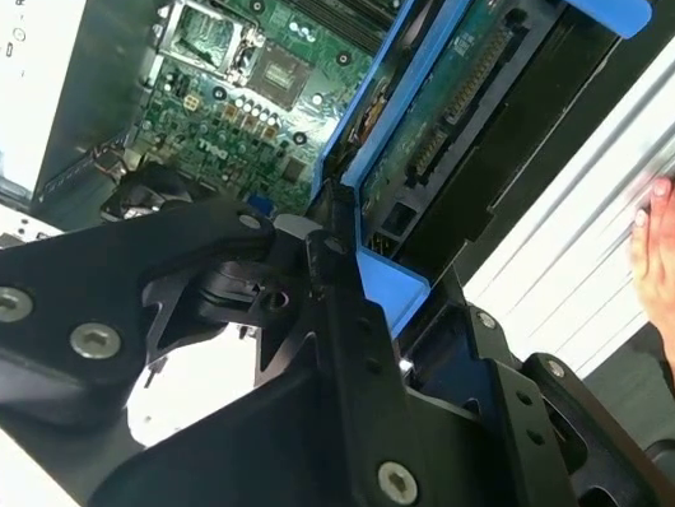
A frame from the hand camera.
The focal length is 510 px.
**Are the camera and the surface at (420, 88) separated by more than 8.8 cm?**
yes

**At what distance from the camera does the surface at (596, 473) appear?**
around 9.5 cm

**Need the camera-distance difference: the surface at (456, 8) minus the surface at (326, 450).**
around 6.2 cm

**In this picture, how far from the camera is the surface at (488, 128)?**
around 11.1 cm

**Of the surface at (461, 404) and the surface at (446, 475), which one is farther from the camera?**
the surface at (461, 404)

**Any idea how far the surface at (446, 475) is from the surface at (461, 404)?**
around 2.8 cm

